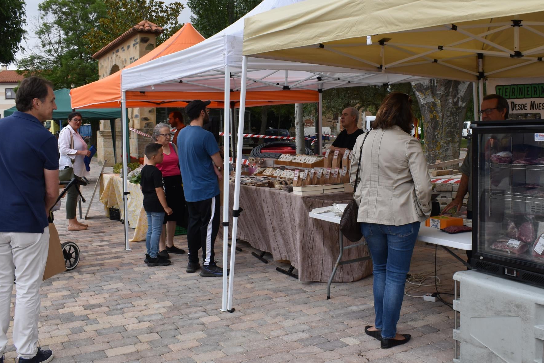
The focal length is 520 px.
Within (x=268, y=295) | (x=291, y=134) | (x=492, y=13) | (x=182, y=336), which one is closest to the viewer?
(x=492, y=13)

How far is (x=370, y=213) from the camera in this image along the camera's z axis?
3429mm

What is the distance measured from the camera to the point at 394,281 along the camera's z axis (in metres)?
3.49

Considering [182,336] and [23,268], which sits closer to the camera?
[23,268]

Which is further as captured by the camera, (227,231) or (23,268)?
(227,231)

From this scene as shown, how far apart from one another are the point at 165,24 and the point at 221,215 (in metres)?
17.8

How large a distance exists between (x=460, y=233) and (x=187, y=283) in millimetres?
2946

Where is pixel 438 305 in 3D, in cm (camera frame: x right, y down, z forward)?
(145, 108, 447)

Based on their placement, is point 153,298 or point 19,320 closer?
point 19,320

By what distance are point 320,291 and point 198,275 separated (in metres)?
1.48

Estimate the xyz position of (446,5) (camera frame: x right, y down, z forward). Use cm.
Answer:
(96, -97, 276)

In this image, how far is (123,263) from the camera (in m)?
6.44

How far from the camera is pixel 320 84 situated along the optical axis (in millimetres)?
7682

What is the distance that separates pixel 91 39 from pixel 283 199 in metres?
22.4

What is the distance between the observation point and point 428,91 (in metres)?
10.5

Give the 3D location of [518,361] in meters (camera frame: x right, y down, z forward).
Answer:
(1.38, 1.01, 2.86)

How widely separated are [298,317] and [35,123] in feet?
8.00

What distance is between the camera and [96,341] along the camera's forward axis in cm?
398

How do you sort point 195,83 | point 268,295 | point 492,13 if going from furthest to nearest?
point 195,83 > point 268,295 > point 492,13

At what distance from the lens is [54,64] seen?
4339 centimetres

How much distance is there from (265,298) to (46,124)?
10183 mm

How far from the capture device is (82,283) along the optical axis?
5.62 metres

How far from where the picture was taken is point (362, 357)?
138 inches
